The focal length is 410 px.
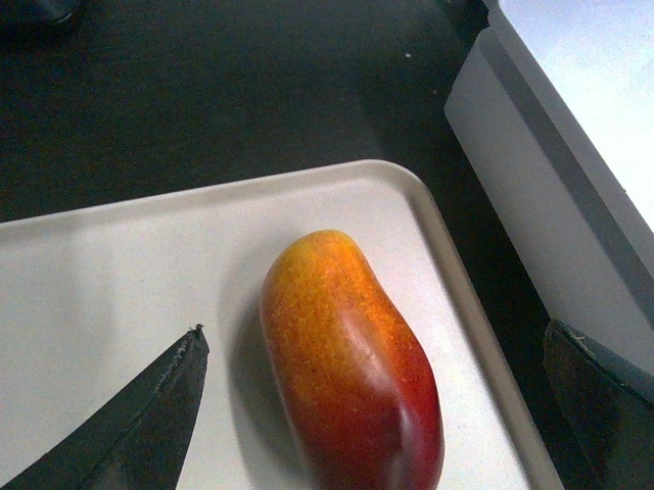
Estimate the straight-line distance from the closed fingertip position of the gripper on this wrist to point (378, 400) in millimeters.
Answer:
42

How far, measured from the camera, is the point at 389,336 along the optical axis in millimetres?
147

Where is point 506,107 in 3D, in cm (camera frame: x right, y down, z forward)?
(7.7, -6.7, 18.6)

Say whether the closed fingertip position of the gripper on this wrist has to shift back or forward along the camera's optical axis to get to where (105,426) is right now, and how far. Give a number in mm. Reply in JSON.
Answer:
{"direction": "back", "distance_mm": 31}

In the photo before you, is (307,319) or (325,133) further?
(325,133)

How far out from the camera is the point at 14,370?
0.597 ft

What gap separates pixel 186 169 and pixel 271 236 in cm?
6.6

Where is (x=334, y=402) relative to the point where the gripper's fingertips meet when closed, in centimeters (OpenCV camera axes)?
(-0.9, 2.6, 3.4)

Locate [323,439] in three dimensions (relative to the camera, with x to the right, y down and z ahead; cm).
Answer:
(-0.4, 6.0, 13.3)

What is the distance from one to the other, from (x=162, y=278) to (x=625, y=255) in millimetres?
199

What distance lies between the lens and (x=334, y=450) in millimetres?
132

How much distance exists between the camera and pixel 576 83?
16.8 centimetres

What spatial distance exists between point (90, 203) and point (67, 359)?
84 millimetres

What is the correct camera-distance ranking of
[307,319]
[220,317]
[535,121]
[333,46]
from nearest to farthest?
[307,319] < [535,121] < [220,317] < [333,46]

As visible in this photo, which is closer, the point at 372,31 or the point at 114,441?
the point at 114,441

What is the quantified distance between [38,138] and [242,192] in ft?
0.417

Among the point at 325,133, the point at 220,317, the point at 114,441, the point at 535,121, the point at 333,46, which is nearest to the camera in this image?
the point at 114,441

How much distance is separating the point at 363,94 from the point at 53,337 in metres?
0.228

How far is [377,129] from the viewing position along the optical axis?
0.264 meters

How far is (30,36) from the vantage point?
10.63 inches

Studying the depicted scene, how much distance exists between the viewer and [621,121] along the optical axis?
16.0 centimetres

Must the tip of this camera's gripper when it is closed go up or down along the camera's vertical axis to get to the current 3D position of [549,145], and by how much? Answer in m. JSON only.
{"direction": "up", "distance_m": 0.067}

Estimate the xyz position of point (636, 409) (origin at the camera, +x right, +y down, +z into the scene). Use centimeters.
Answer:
(5.3, 2.8, 7.2)

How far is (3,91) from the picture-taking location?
250mm

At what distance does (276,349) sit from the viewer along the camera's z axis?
147 millimetres

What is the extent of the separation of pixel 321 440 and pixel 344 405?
1.4 centimetres

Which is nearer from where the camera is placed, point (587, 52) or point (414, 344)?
point (414, 344)
